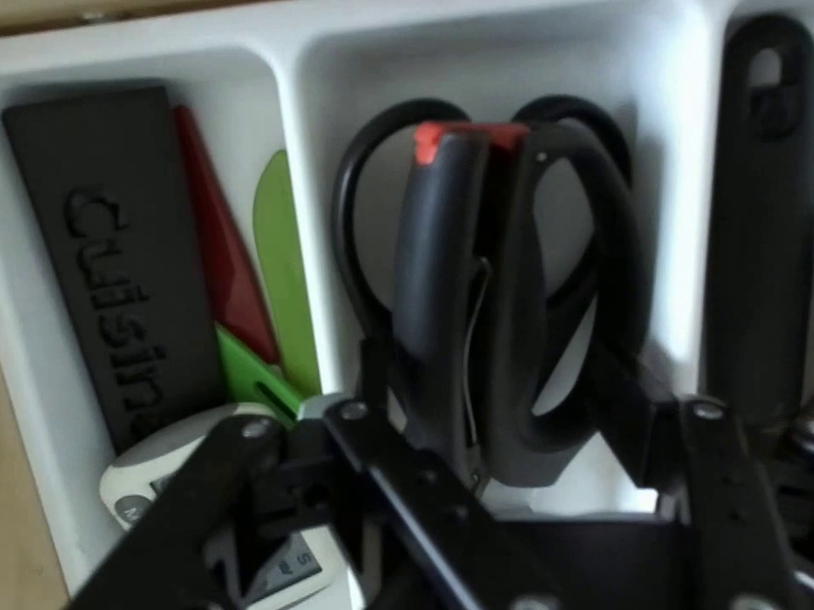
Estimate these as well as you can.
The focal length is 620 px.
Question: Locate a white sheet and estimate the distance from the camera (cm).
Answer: I don't see any white sheet in this image.

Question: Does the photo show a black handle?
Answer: yes

